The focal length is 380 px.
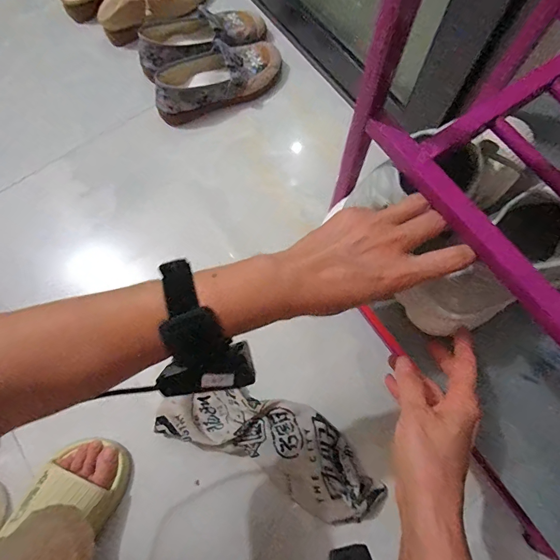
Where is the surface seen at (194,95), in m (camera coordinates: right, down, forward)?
(-0.149, -0.323, 0.664)

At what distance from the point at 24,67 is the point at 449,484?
113.1 centimetres

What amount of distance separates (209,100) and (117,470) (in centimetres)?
60.5

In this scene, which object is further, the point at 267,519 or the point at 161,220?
the point at 161,220

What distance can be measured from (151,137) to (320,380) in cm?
51.4

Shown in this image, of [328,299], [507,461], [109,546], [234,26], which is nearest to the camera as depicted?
[328,299]

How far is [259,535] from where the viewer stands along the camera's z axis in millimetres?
505

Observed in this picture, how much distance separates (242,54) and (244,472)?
68.8 centimetres

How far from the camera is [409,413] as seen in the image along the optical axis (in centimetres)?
27.7

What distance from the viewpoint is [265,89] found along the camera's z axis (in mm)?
709

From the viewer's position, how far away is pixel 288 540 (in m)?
0.494

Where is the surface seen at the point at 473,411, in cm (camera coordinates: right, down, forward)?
(14.1, 9.6, 27.6)

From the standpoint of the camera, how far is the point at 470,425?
27.2cm

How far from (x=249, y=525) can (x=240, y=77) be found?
707 mm

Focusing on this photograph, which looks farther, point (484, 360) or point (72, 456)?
point (72, 456)

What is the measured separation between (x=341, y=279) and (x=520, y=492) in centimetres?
27.4

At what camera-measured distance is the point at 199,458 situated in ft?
1.744

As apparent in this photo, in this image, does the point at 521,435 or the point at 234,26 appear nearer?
the point at 521,435

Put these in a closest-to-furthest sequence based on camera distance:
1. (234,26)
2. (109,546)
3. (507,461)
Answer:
(507,461)
(109,546)
(234,26)

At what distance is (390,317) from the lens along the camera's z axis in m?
0.403

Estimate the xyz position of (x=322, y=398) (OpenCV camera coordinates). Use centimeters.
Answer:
(6.5, 18.1, 58.1)

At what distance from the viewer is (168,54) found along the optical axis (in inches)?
26.86

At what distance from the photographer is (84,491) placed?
1.578ft
